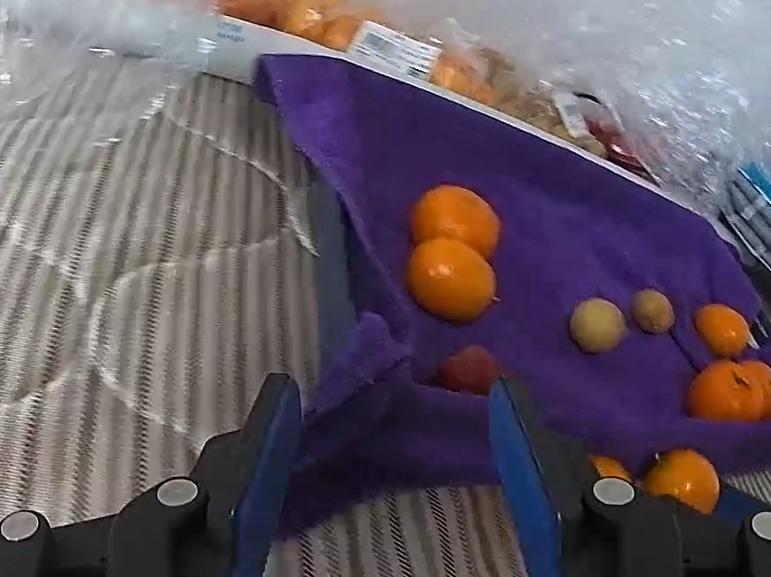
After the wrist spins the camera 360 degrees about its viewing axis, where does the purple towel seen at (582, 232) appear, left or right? right
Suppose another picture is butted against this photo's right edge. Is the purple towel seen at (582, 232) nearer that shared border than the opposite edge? yes
